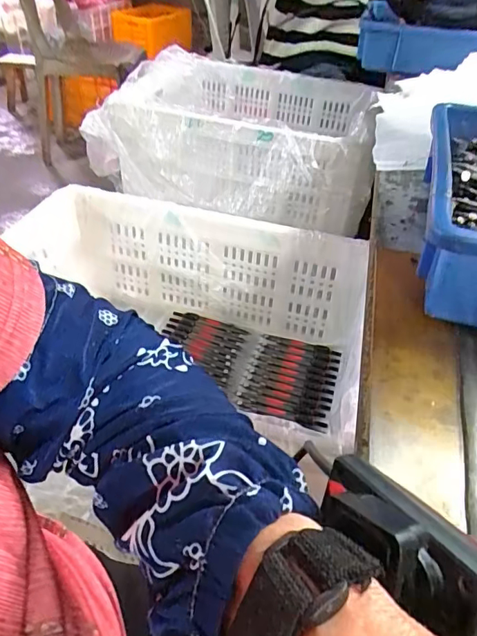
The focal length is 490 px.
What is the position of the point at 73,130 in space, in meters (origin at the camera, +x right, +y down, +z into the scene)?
(-0.763, -0.869, 2.286)

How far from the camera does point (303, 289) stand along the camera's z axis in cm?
71.6

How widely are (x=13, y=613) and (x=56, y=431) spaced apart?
0.258 ft

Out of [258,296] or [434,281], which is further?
[258,296]

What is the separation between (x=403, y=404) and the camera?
290 mm

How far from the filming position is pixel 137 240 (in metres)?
0.753

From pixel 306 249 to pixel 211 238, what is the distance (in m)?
0.136

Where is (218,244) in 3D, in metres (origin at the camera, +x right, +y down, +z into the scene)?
(-0.029, -0.105, 0.702)

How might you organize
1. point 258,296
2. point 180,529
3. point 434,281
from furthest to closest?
point 258,296
point 434,281
point 180,529

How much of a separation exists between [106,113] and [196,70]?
0.271m

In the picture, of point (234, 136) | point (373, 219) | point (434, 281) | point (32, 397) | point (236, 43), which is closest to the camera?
point (32, 397)

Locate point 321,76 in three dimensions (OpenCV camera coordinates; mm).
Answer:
(162, -471, 962)

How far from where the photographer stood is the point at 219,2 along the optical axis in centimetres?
112.3

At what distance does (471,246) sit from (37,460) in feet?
0.886

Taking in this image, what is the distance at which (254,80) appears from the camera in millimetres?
1021

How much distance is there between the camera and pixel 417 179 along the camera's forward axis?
1.728 ft

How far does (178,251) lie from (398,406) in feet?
1.667

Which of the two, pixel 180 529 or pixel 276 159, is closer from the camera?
pixel 180 529

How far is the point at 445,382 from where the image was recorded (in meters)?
0.306

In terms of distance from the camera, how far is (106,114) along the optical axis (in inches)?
35.44

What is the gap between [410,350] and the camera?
32.5cm

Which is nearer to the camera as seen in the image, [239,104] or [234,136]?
[234,136]

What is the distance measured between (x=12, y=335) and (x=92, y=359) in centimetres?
4.1
